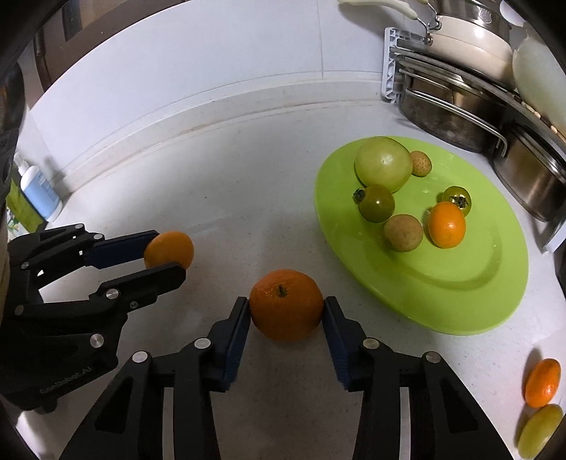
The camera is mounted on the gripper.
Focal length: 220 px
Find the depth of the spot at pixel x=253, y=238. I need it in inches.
6.7 in
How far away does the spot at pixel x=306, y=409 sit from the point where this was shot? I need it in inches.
3.8 in
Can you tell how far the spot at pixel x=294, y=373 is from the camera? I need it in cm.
10.9 cm
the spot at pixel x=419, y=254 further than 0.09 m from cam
yep
